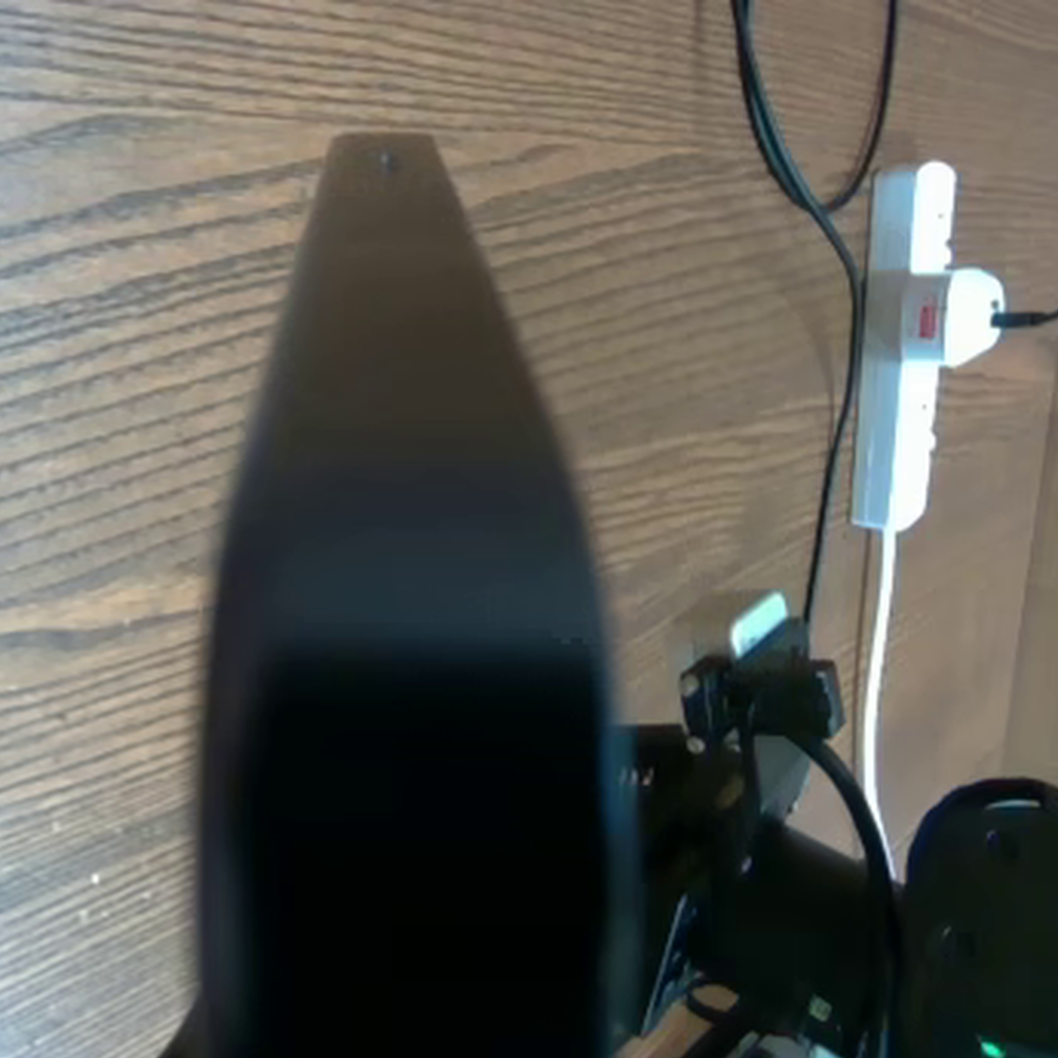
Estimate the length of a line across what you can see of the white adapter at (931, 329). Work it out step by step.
True size ≈ 20.2 cm
Edges: (919, 515), (942, 163)
Apparent size = √((942 − 919)² + (515 − 163)²) = 353 px
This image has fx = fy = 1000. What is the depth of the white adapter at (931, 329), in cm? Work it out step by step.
Depth = focal length × true size ÷ apparent size = 1000 × 20.2 ÷ 353 = 57.2 cm
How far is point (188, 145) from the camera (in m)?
0.26
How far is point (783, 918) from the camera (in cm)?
30.0
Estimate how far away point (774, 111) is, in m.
0.46
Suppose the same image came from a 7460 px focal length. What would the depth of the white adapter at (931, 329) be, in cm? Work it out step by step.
Depth = focal length × true size ÷ apparent size = 7460 × 20.2 ÷ 353 = 426.9 cm
